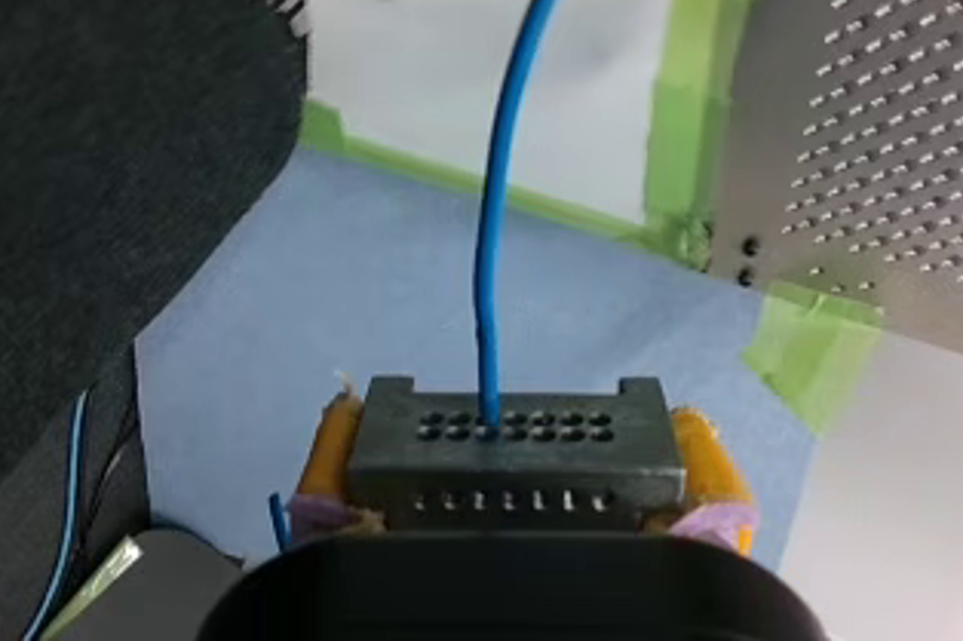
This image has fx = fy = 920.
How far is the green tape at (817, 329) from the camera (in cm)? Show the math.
True size ≈ 7.5 cm
Edges: (786, 400), (830, 296)
Apparent size = √((830 − 786)² + (400 − 296)²) = 113 px
Distance from the camera = focal length × true size / apparent size = 920 × 7.5 / 113 = 61.1 cm
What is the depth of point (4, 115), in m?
0.491
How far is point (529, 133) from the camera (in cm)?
60.6
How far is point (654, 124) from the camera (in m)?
0.548
